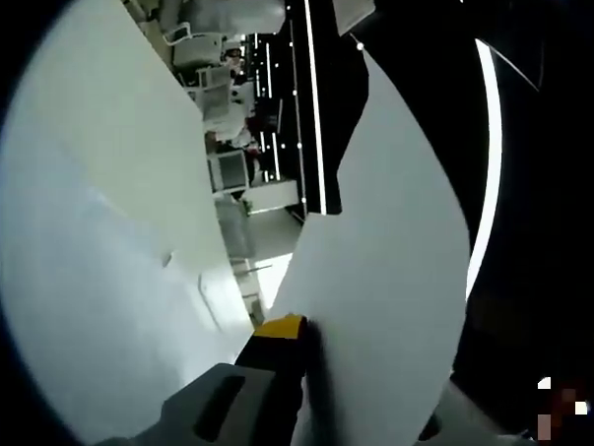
How distant is the spot at (184,231) from the spot at (329,196) (inches)? No need to be exact. Write numbers in words. One hundred sixty-nine inches
If you measured from the camera, how much farther would the spot at (329,196) be than the spot at (229,307) (inches)? No need to be exact. Write numbers in words. One hundred fifty-three inches
More than 30 inches between the camera and the spot at (219,116)? Yep
Identify whichever of the spot at (190,344) and the spot at (219,97) lies farther from the camera. The spot at (219,97)
The spot at (184,231) and the spot at (153,328): which of them is farther from the lens? The spot at (184,231)
What is the Euclidean distance between the spot at (190,344) and the spot at (229,307) (inches)? No need to be exact. Write numbers in words. Seventeen inches
